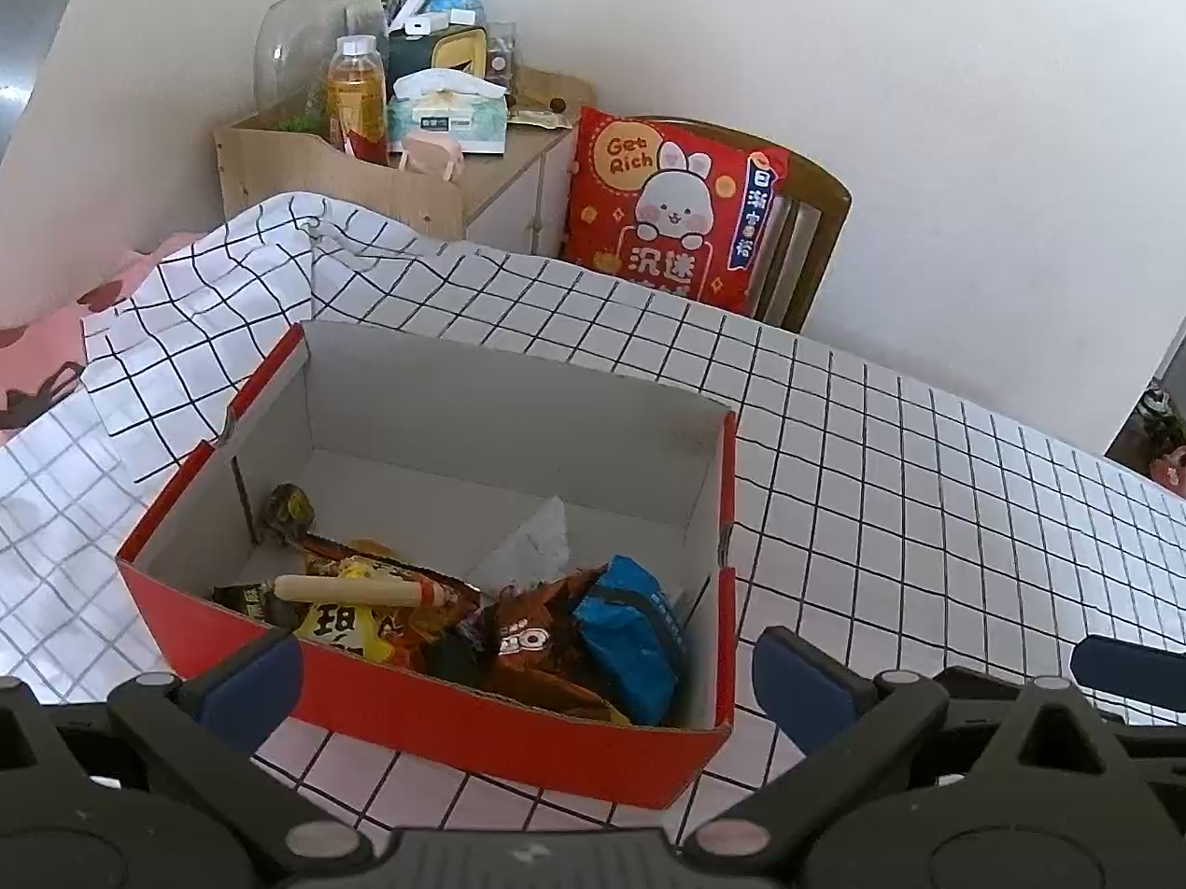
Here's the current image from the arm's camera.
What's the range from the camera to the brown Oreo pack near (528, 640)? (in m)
0.31 m
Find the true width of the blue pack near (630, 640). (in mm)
45 mm
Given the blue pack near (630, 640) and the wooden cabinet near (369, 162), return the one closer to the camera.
the blue pack
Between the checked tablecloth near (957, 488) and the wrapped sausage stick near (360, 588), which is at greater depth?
the checked tablecloth
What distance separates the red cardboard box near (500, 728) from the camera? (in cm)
27 cm
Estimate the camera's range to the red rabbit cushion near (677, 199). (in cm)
105 cm
